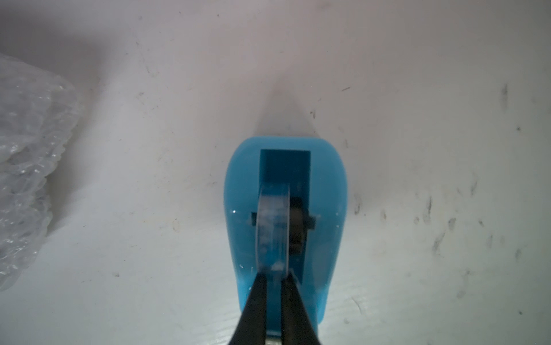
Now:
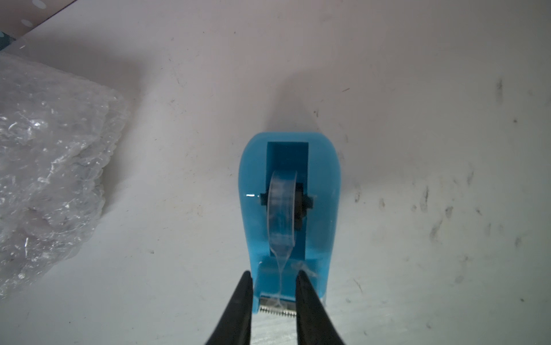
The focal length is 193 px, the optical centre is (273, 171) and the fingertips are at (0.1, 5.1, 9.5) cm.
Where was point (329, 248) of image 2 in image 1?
[331, 273]
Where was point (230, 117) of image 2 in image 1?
[212, 115]
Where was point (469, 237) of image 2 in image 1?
[471, 250]
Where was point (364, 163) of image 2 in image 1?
[365, 171]
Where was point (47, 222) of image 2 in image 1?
out of view
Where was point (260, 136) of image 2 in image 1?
[252, 142]
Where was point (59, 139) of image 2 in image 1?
out of view
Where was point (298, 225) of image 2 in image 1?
[297, 250]
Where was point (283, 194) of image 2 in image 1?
[278, 213]
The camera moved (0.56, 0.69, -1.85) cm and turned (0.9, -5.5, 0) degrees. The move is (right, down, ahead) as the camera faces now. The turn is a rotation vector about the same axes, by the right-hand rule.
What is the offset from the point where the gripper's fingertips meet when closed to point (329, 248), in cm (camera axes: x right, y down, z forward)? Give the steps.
Same point in image 1: (331, 273)
Lens distortion: small
With the camera's turn undone = (331, 273) rotated by (-0.9, 5.5, 0) degrees = (352, 281)
Parallax in y = 281 - 248 = 33 px
Pixels from centre = 281 - 171 = 110 px
Depth = (focal length × move down - pixels from centre × move ahead) / parallax = (193 × 0.69 - 110 × (-1.85)) / 33 = (133.17 - (-203.5)) / 33 = 336.67 / 33 = 10.2 cm
Right of the camera ≈ 3.0 cm
Down from the camera ≈ 3.8 cm
From the fingertips = (right, down, depth) - fingertips = (3.0, 3.8, 10.2) - (0.1, 5.1, 9.5) = (2.9, -1.3, 0.7) cm
Would the fingertips close on that exact spot? maybe
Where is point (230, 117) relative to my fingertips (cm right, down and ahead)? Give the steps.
Same point in image 1: (212, 115)
Lens distortion: small
With the camera's turn undone = (212, 115) rotated by (-0.9, 5.5, 0) degrees = (232, 120)
Parallax in y = 120 - 117 = 3 px, too small to triangulate
Depth ≈ 14.6 cm
Right of the camera ≈ -3.2 cm
Down from the camera ≈ -3.8 cm
From the fingertips = (right, down, depth) - fingertips = (-3.2, -3.8, 14.6) - (0.1, 5.1, 9.5) = (-3.3, -8.9, 5.1) cm
Would the fingertips close on that exact spot? no
